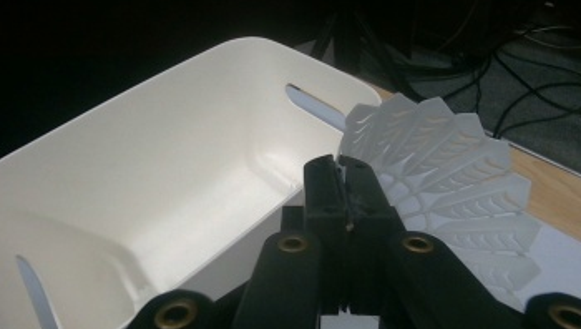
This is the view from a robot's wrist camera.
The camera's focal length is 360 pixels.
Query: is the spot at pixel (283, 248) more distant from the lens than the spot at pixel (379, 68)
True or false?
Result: false
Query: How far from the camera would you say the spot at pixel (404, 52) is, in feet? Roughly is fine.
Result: 5
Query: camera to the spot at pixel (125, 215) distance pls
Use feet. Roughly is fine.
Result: 1
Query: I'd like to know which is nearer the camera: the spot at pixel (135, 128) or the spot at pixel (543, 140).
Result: spot at pixel (135, 128)
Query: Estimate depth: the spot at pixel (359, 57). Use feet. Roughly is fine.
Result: 5
